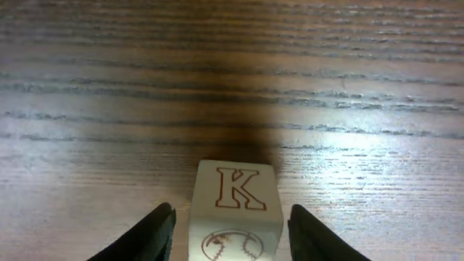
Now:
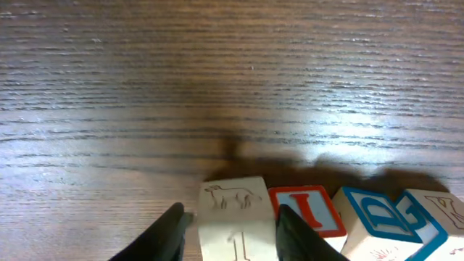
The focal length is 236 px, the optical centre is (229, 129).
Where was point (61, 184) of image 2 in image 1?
out of view
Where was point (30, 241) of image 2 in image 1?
out of view
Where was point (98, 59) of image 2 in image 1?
out of view
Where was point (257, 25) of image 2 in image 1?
out of view
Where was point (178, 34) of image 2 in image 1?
out of view
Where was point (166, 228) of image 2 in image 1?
on the gripper
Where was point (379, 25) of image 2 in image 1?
out of view
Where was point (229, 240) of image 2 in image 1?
moved
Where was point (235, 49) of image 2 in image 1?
out of view
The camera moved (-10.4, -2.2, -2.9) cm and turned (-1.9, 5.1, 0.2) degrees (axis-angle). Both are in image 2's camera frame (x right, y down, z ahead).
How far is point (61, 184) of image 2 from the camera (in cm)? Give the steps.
In image 1: out of view, so can't triangulate
Depth by eye: about 11.1 cm
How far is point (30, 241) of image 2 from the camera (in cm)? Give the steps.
In image 1: out of view, so can't triangulate
Depth by eye: about 13.3 cm
